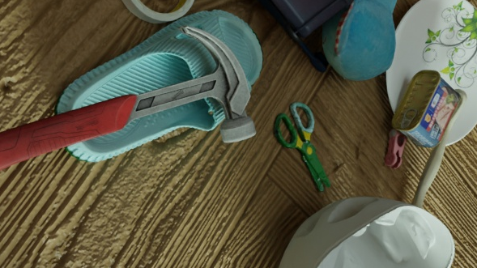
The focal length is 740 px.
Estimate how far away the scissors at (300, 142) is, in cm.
96.8
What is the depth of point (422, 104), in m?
1.035
